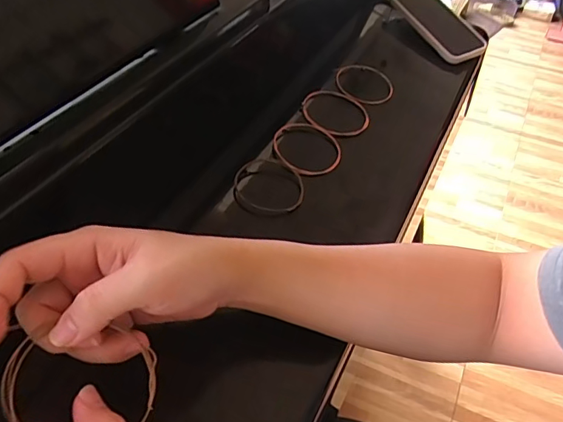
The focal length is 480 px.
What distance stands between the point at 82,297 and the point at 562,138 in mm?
1887

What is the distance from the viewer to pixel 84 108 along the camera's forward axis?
34.5 centimetres

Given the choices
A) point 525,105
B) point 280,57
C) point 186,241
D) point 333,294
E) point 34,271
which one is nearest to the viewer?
point 34,271

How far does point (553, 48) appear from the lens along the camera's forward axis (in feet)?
6.845

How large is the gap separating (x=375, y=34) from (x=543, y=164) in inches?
47.60

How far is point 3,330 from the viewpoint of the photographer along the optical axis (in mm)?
238

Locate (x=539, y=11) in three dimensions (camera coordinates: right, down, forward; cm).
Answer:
(124.4, -96.3, 223.4)

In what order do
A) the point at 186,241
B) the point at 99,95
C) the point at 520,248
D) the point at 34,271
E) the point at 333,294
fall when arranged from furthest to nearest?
the point at 520,248
the point at 99,95
the point at 333,294
the point at 186,241
the point at 34,271

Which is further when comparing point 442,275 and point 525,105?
point 525,105

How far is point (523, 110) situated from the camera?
5.925 ft

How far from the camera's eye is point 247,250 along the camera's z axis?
30.4 cm

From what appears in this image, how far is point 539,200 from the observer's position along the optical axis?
4.943 feet

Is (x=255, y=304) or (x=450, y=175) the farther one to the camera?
(x=450, y=175)

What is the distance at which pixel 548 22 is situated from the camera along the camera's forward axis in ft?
7.244

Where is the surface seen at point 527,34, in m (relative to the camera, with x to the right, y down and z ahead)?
(1.136, -0.811, 2.138)

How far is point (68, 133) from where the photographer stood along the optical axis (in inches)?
13.25

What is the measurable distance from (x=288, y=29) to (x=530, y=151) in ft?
4.405

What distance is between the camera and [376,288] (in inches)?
12.89

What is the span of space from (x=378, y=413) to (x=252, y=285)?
2.924 feet

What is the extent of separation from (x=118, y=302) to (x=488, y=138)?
1.676 m

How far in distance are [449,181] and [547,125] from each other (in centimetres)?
57.4

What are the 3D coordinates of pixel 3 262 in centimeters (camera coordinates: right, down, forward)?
(-13.5, 2.5, 24.6)

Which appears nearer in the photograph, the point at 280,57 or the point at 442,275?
the point at 442,275
